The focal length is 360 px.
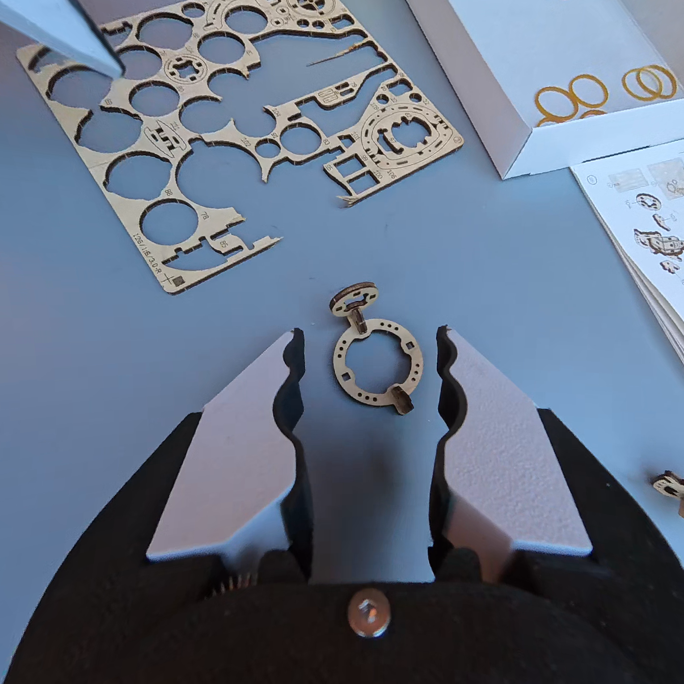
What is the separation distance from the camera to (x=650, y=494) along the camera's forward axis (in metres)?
0.150

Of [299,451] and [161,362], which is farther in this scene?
[161,362]

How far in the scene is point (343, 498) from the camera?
14.7 cm

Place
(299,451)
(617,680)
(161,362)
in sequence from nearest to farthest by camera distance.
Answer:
(617,680), (299,451), (161,362)

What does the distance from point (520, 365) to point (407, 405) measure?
65 mm

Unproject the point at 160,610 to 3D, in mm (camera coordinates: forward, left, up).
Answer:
(55, 27, -41)

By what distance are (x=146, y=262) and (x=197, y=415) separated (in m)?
0.113

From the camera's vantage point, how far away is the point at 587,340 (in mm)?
175

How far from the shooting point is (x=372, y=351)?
169mm

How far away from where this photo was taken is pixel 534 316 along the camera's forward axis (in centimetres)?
17.8

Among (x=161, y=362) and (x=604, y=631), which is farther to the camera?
(x=161, y=362)

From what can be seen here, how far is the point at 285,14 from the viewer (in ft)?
0.778

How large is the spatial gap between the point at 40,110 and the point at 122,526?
0.764ft

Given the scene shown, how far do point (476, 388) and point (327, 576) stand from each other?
0.325 feet

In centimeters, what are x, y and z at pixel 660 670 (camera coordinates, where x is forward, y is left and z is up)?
(4.1, -4.2, -4.4)

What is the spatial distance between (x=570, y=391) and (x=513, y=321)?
1.74 inches

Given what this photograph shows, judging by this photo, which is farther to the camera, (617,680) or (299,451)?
(299,451)

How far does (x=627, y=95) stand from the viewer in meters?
0.234

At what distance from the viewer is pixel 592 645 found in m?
0.042

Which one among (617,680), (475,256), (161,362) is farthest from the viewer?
(475,256)

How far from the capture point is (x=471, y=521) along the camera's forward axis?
2.49 inches

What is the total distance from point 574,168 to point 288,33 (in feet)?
0.628

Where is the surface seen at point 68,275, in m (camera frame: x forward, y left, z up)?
(0.176, 0.121, 0.028)
